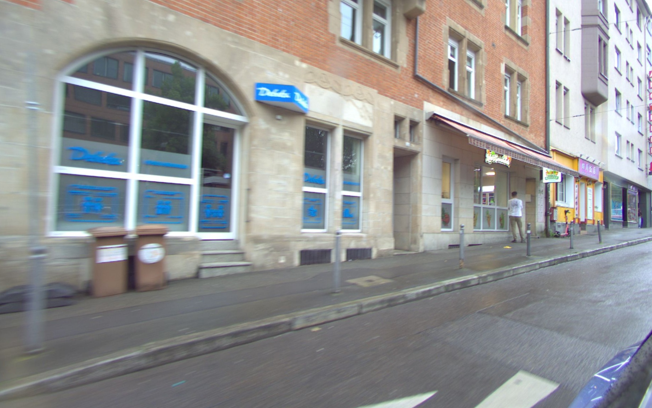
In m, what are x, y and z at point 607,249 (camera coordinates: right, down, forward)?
(9.98, 1.56, 12.51)

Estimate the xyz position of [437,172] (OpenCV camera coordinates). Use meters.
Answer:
(3.33, -0.90, 10.47)

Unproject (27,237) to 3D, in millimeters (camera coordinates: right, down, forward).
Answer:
(-3907, 416, 4573)

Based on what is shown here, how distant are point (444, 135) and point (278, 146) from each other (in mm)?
5928

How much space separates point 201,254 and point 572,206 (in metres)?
18.5

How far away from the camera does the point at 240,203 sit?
7.03 metres

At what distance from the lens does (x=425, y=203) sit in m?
10.1

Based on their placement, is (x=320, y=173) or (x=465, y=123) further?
(x=465, y=123)

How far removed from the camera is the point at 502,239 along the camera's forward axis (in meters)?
12.8

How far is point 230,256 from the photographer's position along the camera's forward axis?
6.55 m

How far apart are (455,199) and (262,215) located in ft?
23.5

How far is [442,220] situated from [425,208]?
1296mm

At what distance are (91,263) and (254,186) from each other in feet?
9.36

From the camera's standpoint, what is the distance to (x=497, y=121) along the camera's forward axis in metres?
12.8

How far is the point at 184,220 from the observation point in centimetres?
616

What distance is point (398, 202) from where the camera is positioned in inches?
418

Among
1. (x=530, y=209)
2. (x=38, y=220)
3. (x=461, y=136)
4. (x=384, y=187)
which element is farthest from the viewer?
(x=530, y=209)

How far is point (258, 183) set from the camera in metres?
6.74

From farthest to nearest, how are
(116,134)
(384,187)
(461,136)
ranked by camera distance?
(461,136) → (116,134) → (384,187)

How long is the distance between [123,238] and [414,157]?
7.73 meters

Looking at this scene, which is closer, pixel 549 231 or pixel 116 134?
pixel 116 134

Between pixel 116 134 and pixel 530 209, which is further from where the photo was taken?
pixel 530 209

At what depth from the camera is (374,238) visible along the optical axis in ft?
28.4
